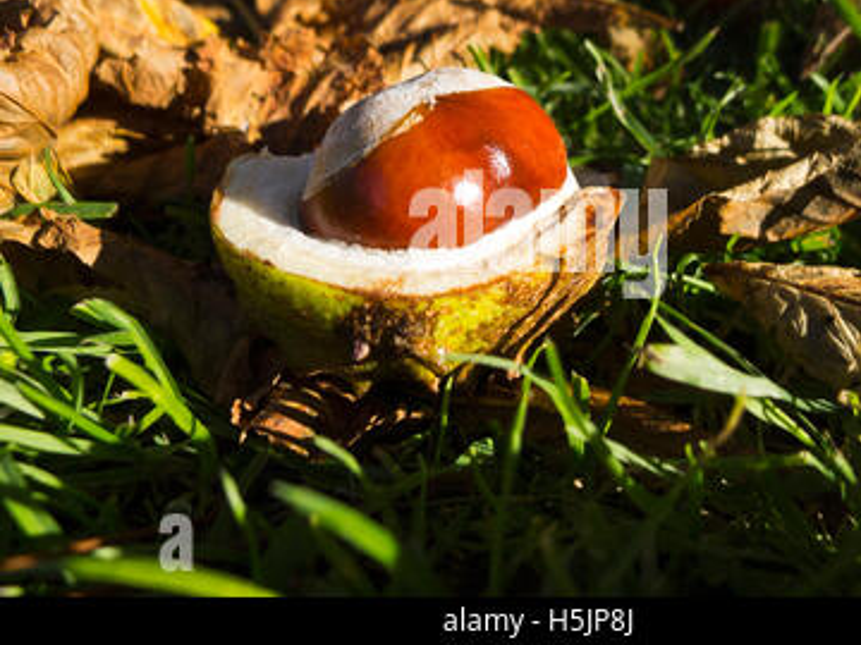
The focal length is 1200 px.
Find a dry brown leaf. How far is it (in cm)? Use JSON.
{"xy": [477, 17], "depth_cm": 22.4}
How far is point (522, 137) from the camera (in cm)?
15.9
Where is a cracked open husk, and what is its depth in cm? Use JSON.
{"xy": [402, 283], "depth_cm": 14.9}
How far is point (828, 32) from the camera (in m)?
0.223
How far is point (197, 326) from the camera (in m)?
0.168
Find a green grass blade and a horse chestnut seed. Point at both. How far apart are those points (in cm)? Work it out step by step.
Green grass blade: pixel (159, 576), depth ≈ 12.2 cm
Horse chestnut seed: pixel (441, 173), depth ≈ 15.3 cm
Offset in the image plane ≈ 5.1 cm
Depth offset = 15.3 - 12.2 = 3.1 cm
Distance = √(offset in the image plane² + depth offset²) = √(5.1² + 3.1²) = 6.0 cm
